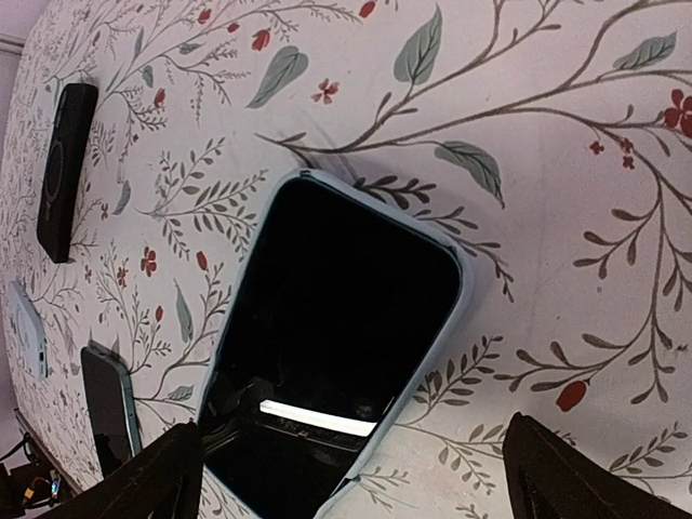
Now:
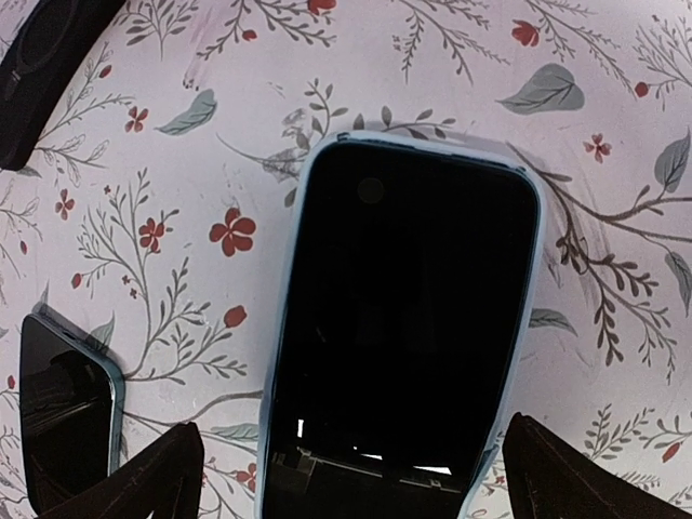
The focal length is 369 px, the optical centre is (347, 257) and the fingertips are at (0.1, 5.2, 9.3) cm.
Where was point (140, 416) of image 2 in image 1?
[139, 398]
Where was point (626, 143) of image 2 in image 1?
[354, 69]
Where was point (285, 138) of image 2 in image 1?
[156, 195]
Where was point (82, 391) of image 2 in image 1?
[109, 387]
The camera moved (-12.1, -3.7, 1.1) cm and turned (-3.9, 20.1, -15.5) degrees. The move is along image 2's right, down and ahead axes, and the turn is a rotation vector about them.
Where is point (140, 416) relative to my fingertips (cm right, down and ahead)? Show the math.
Same point in image 1: (139, 398)
Lens distortion: too large to triangulate
Estimated depth ≈ 13.1 cm
Right of the camera ≈ -8.9 cm
Down from the camera ≈ 6.8 cm
From the fingertips = (right, down, depth) - fingertips = (-8.9, 6.8, 13.1) - (0.1, 5.2, 9.3) = (-9.0, 1.6, 3.8) cm
Between the fingers? no
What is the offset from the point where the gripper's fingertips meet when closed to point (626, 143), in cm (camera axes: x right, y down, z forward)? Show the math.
Same point in image 1: (354, 69)
Lens distortion: too large to triangulate
Estimated depth ≈ 10.4 cm
Right of the camera ≈ 10.2 cm
Down from the camera ≈ -4.2 cm
From the fingertips = (right, down, depth) - fingertips = (10.2, -4.2, 10.4) - (0.1, 5.2, 9.3) = (10.1, -9.4, 1.1) cm
Between the fingers? no
